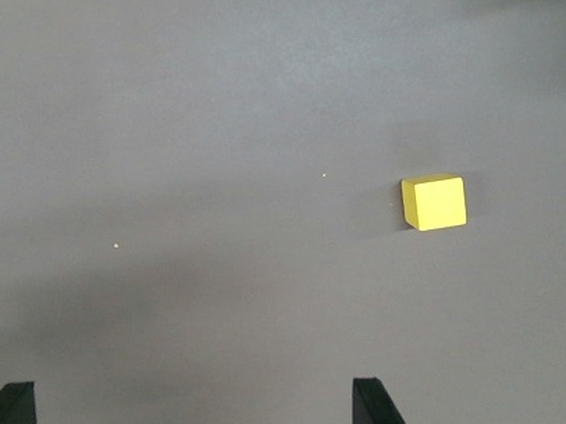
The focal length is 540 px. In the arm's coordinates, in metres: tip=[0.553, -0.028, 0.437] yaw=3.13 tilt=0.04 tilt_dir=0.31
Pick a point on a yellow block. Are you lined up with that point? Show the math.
Yellow block: pixel (431, 198)
Going straight down, the gripper lands at: (232, 196)
Gap right in the picture ≈ 0.205 m
Gap up in the picture ≈ 0.002 m
Picture right, in the arm's axes = (cos(yaw), sin(yaw)) = (cos(3.13), sin(3.13)) = (-1.000, 0.012)
Picture up, in the arm's axes = (-sin(yaw), cos(yaw)) = (-0.012, -1.000)
Move = gap right × picture right + gap up × picture up = 0.205 × (-1.000, 0.012) + 0.002 × (-0.012, -1.000) = (-0.205, 0.000) m
Goal = tip + move = (0.553, -0.028) + (-0.205, 0.000) = (0.348, -0.028) m
Distance to move = √((-0.205)² + 0.000²) = 0.205 m
Lined up (within 0.02 m)? 0.205 ≥ 0.02, so no
